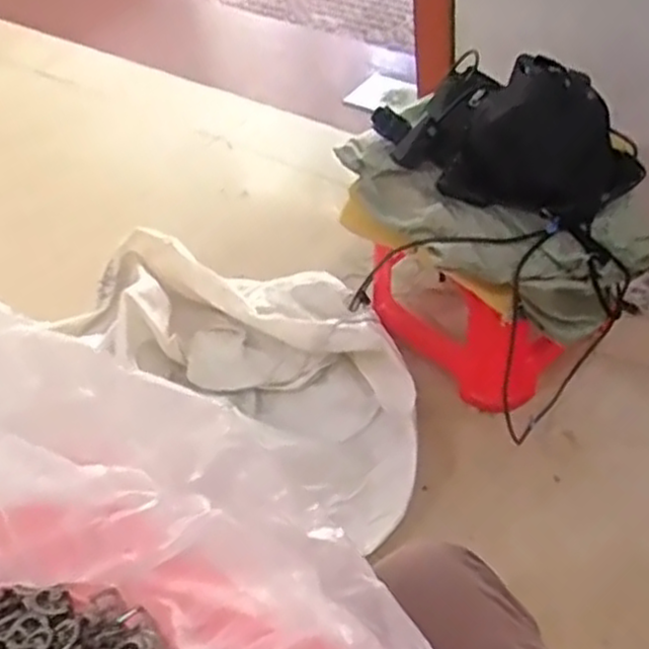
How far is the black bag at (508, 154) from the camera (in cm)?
91.9
